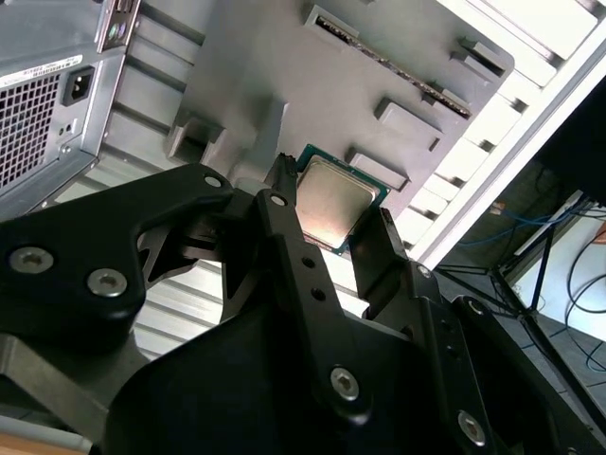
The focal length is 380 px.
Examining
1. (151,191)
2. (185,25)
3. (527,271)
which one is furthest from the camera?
(527,271)

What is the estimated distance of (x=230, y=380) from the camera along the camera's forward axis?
6.2cm

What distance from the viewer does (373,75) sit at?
29.0 cm

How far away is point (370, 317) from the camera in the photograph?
0.126m

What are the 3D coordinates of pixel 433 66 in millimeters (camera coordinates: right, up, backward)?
(101, 122, -287)

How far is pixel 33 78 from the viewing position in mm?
178

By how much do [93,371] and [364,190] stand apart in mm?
109

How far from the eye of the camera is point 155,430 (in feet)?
0.166

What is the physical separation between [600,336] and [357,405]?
6.318 ft

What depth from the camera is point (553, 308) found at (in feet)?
4.601

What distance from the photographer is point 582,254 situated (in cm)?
126.8

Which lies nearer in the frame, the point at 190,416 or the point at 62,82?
the point at 190,416

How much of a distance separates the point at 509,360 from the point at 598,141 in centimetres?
122.6

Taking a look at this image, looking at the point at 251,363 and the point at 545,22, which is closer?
the point at 251,363

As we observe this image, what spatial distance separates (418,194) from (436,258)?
80 mm

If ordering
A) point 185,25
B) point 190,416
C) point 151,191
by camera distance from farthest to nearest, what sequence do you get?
1. point 185,25
2. point 151,191
3. point 190,416

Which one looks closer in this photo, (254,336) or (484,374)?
(254,336)

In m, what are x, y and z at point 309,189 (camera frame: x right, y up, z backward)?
(0.003, 0.014, -0.146)

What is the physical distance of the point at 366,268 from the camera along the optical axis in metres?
0.140

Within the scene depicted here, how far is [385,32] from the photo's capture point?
0.275 m

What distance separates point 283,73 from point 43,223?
25.1 cm

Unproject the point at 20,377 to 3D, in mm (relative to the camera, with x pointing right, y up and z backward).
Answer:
(-48, -26, -63)

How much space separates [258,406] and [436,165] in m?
0.309
